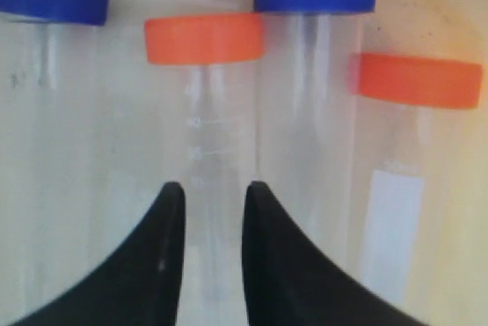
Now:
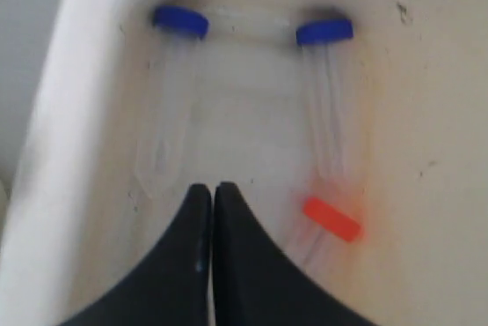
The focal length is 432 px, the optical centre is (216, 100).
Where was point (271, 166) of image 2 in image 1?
hidden
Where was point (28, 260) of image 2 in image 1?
out of view
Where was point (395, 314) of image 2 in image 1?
out of view
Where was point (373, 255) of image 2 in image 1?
out of view
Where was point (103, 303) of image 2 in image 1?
on the gripper
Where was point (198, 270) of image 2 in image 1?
on the gripper
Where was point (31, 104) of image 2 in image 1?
out of view
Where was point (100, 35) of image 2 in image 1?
out of view
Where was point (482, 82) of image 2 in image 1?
out of view
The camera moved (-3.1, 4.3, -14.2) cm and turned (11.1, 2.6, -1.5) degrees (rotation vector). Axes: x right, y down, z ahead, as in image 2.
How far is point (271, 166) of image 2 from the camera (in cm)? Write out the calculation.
Same point in image 1: hidden, so can't triangulate
Estimated depth ≈ 28.1 cm
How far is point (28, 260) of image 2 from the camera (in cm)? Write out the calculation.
Same point in image 1: out of view, so can't triangulate
Estimated depth ≈ 15.0 cm
